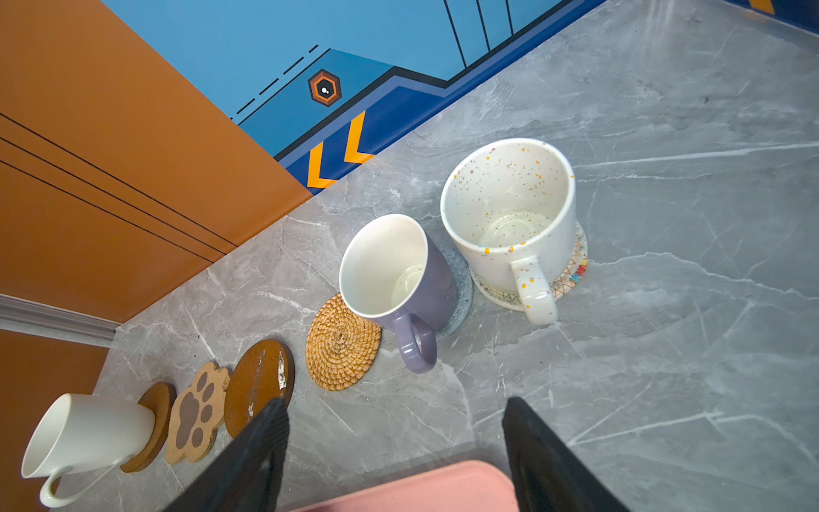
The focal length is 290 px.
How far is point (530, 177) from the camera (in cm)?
23.5
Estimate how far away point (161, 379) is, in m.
0.484
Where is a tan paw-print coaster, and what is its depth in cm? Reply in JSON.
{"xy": [197, 413], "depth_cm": 39.4}
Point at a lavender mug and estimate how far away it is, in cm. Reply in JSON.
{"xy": [396, 281], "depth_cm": 31.6}
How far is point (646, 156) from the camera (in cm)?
26.4
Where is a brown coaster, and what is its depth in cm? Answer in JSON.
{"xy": [342, 338], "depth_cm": 33.3}
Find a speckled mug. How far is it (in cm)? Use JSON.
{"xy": [507, 198], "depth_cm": 26.7}
